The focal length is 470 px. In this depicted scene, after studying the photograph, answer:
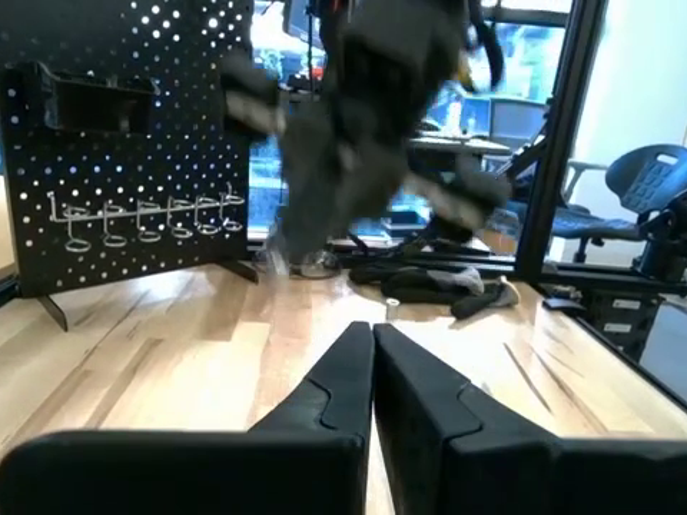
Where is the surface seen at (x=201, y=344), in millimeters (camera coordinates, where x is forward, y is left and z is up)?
(480, 151, -92)

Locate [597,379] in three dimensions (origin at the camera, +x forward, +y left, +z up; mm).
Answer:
(501, -267, -129)

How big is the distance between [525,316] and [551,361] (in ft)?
0.407

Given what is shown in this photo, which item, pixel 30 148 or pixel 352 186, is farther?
pixel 30 148

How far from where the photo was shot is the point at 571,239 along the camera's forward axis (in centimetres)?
203.5

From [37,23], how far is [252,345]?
0.383 meters

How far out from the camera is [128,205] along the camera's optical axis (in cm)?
53.1

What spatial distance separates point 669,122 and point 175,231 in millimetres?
3325

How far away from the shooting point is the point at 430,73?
0.248 m

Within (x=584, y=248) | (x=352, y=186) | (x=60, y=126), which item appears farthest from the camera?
(x=584, y=248)

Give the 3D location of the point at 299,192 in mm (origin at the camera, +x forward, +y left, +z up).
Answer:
(248, 24, 35)

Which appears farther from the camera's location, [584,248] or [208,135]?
[584,248]

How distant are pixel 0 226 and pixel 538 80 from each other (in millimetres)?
3348

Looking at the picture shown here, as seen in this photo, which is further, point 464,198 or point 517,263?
point 517,263

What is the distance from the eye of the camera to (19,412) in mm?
345

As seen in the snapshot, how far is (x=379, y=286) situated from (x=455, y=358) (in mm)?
206

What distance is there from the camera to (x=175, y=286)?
0.616 metres

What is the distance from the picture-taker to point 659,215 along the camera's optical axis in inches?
32.06

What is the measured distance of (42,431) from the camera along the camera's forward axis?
1.076ft

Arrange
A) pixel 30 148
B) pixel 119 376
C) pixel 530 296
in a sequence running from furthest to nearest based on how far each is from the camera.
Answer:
pixel 530 296 > pixel 30 148 > pixel 119 376

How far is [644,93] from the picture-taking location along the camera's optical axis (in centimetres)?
292.7

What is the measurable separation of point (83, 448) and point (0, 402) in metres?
0.422

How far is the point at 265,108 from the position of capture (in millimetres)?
292
